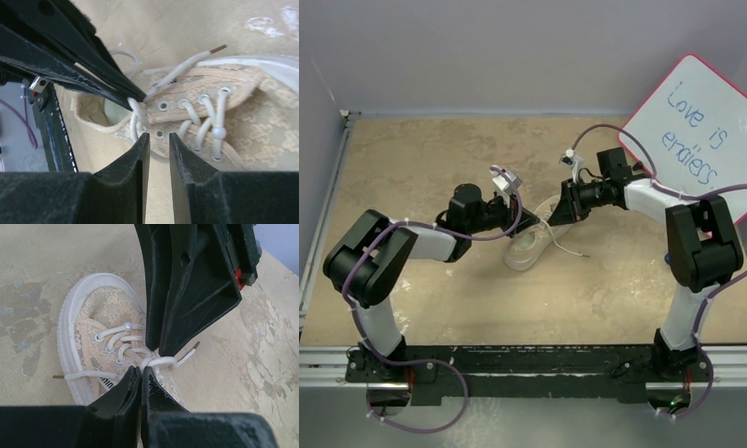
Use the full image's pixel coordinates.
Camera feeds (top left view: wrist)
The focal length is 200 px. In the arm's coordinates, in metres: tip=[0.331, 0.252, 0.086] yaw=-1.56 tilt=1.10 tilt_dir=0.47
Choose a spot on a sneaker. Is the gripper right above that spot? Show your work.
Sneaker: at (263, 112)
Spot straight below the gripper: (208, 131)
Error right in the image ≈ 0.062 m
Error up in the image ≈ 0.016 m
Image right, in the arm's axes = (cos(yaw), sin(yaw)) = (cos(-1.56), sin(-1.56)) = (0.011, -1.000)
Image up, in the arm's axes = (-sin(yaw), cos(yaw)) = (1.000, 0.011)
Move = error right × image right + error up × image up = 0.062 × (0.011, -1.000) + 0.016 × (1.000, 0.011) = (0.017, -0.062) m
Goal = tip + move = (0.331, 0.252) + (0.017, -0.062) = (0.348, 0.190) m
Distance to move = √(0.017² + (-0.062)²) = 0.064 m
Lined up (within 0.02 m)? 0.064 ≥ 0.02, so no
